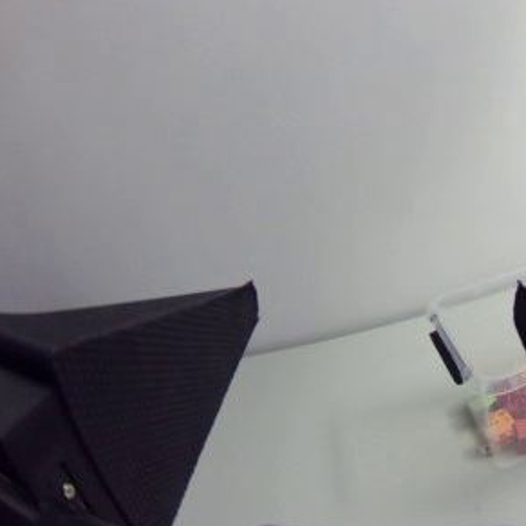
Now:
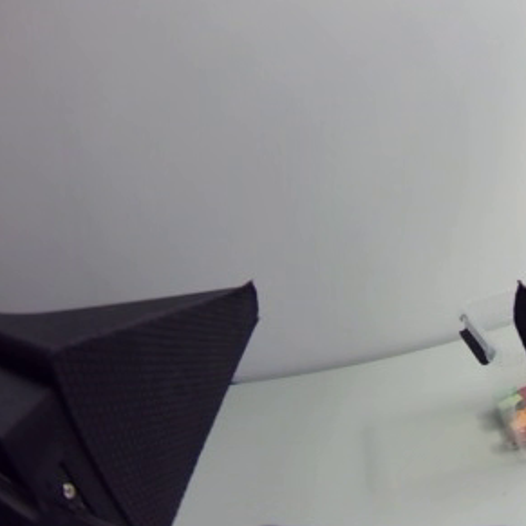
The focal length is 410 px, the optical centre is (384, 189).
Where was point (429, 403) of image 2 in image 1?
[395, 394]
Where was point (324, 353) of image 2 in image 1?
[283, 330]
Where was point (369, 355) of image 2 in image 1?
[331, 331]
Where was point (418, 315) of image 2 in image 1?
[382, 289]
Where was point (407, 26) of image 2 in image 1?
out of view
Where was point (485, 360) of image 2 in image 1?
[460, 379]
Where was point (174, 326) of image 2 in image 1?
on the gripper
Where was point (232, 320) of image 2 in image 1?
on the gripper
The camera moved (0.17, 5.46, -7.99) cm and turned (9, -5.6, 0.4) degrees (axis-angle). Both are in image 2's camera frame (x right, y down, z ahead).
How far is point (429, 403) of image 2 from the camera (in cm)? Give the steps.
In image 1: (395, 394)
Lens distortion: too large to triangulate
Estimated depth ≈ 59.1 cm
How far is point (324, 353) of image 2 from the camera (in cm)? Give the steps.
In image 1: (283, 330)
Lens distortion: too large to triangulate
Estimated depth ≈ 80.5 cm
